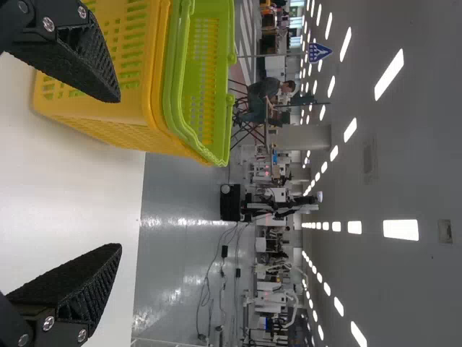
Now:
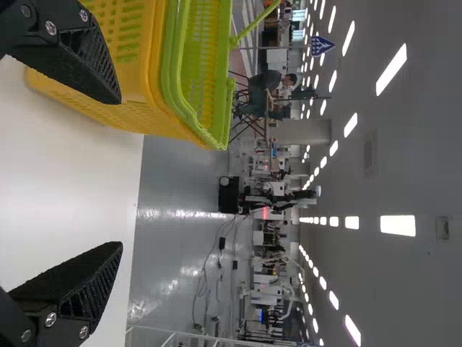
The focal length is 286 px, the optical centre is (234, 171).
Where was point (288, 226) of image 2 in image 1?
[290, 232]
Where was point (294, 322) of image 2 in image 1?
[298, 329]
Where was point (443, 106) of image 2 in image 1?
[442, 110]
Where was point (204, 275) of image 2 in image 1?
[207, 284]
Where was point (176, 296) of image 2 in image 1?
[179, 306]
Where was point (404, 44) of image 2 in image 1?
[401, 49]
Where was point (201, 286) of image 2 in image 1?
[203, 295]
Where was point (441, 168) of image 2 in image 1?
[442, 171]
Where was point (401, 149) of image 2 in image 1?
[401, 153]
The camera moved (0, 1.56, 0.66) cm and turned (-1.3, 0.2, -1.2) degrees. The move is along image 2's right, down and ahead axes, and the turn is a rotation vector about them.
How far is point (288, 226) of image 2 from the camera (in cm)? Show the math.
Match in image 1: (290, 232)
Lens distortion: small
Corrected for the turn = (290, 232) rotated by (1.3, -0.2, 1.2) degrees = (287, 226)
Parallax in x = 287 - 288 = -1 px, too small to triangulate
Depth by eye ≈ 852.3 cm
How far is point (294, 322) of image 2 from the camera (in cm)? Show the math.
Match in image 1: (298, 329)
Lens distortion: small
Corrected for the turn = (298, 329) rotated by (1.3, -0.2, 1.2) degrees = (293, 322)
Parallax in x = 293 - 294 = -1 px, too small to triangulate
Depth by eye ≈ 843.6 cm
